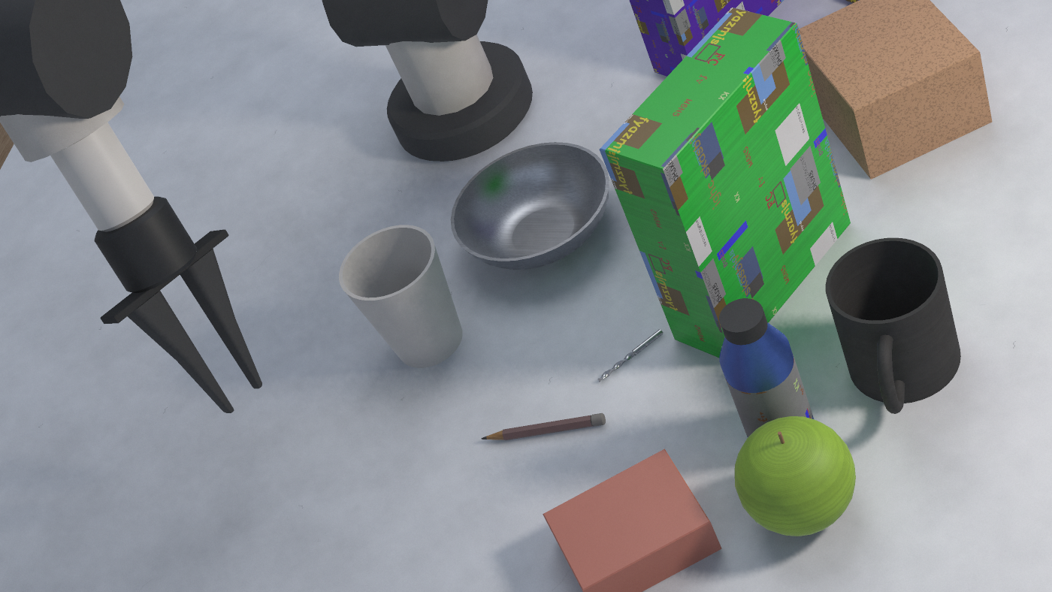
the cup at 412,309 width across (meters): 0.07
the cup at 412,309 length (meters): 0.12
